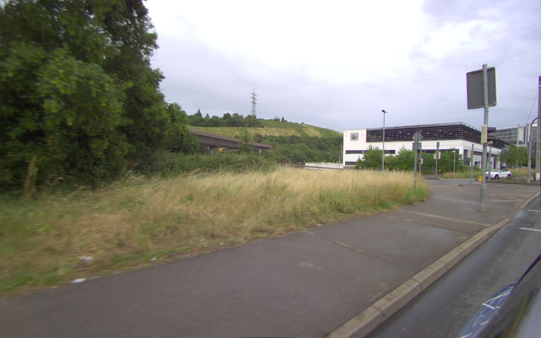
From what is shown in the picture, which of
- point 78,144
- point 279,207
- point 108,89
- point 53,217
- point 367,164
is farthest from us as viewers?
point 367,164

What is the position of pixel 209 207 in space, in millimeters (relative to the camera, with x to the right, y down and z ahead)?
(-1469, 1032, 7194)

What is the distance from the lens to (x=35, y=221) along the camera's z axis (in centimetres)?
411

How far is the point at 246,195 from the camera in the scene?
7330 millimetres

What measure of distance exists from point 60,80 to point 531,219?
1285 centimetres

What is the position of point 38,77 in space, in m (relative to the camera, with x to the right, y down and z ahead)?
(-5.47, -2.02, 6.70)

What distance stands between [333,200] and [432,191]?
982cm

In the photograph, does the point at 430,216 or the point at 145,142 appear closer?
the point at 430,216

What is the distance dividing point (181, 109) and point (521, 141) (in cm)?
7810

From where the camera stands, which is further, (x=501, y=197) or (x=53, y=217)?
(x=501, y=197)

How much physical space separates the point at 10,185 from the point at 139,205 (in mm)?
4486

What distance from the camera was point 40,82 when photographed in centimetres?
677

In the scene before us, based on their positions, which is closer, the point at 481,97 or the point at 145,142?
the point at 481,97

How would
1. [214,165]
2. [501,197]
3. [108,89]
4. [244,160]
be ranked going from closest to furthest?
[108,89], [501,197], [214,165], [244,160]

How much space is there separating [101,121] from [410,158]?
160 ft

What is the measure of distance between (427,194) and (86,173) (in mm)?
13910

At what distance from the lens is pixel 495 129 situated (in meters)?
8.90

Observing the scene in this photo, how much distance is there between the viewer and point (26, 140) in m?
8.55

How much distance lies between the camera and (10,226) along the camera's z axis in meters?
4.17

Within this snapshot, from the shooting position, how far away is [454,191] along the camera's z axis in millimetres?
14981

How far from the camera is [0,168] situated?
6865mm

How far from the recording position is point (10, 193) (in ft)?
20.8

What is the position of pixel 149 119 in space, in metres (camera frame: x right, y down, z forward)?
(-5.64, -2.12, 13.43)
